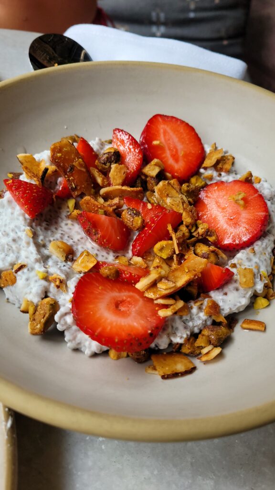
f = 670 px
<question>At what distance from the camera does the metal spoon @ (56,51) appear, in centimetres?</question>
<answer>47.7</answer>
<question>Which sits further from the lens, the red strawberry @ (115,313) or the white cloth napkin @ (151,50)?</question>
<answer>white cloth napkin</answer>
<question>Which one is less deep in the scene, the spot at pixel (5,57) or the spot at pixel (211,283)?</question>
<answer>spot at pixel (211,283)</answer>
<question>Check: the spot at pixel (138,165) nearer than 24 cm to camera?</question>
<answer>Nope.</answer>
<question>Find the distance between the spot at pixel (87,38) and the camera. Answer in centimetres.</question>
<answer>51.9</answer>
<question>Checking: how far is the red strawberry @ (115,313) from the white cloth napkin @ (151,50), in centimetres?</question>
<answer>26.1</answer>
